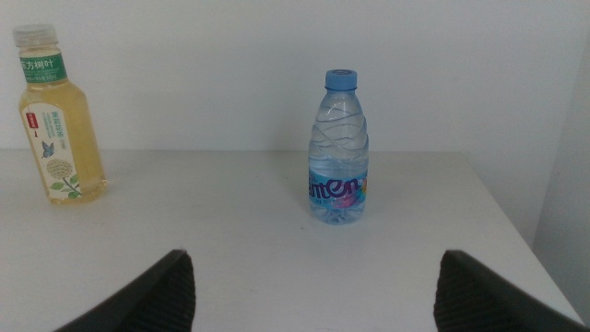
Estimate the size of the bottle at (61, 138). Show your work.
Physical size ≈ 20.6 cm
Edge pixels: (33, 25), (77, 203)
Apparent size = √((77 − 33)² + (203 − 25)²) = 183 px
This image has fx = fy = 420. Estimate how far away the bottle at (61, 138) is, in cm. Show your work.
Depth = focal length × physical size / apparent size = 420 × 20.6 / 183 = 47.3 cm
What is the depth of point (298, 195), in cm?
52.5
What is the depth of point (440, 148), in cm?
63.9
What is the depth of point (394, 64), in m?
0.586
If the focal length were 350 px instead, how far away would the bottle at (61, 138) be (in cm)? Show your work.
Depth = focal length × physical size / apparent size = 350 × 20.6 / 183 = 39.4 cm
